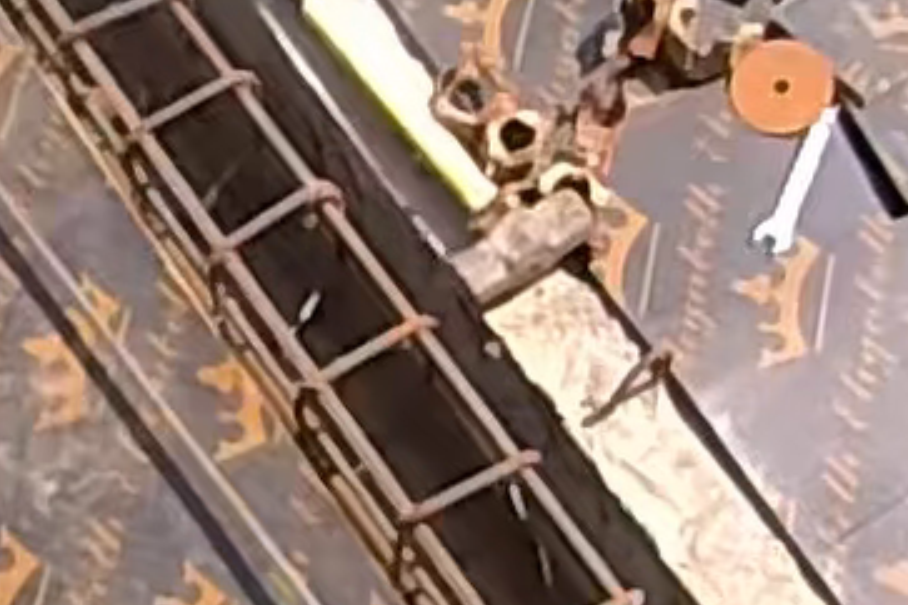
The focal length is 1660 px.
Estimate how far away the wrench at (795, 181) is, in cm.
170.3
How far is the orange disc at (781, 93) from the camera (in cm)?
173.4
